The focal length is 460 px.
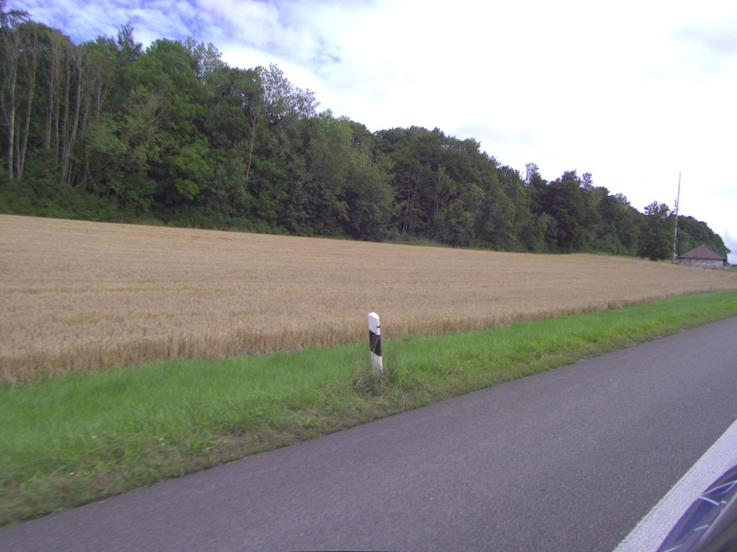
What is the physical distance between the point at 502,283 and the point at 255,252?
1802 centimetres

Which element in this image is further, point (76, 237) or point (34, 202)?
point (34, 202)

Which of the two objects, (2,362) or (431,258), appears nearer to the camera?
(2,362)

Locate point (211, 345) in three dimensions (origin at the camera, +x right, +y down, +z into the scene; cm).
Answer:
(-350, 148, 1006)

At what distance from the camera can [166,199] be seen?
5875cm

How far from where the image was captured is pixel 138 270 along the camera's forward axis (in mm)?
18274

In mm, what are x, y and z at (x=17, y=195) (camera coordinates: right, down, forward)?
(-38246, -8447, 47832)

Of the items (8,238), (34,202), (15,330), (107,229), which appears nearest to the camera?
(15,330)

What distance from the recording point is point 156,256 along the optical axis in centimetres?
2436

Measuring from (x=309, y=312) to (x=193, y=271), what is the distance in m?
8.80

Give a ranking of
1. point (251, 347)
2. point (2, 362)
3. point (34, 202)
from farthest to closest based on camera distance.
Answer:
1. point (34, 202)
2. point (251, 347)
3. point (2, 362)

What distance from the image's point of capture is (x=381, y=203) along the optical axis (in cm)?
7969

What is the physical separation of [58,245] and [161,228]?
88.2 feet

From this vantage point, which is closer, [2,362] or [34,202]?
[2,362]

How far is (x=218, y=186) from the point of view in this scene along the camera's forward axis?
61.4 metres

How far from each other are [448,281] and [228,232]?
3569 cm

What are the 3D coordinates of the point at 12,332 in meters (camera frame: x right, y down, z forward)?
(-6.88, 1.06, 8.50)

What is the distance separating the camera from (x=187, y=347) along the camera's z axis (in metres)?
9.52

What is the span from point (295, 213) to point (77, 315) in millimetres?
60789

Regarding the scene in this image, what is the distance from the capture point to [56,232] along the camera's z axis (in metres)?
30.0

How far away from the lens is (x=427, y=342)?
37.3 ft

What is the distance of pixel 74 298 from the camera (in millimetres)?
12384

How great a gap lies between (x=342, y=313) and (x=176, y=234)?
34.6 m
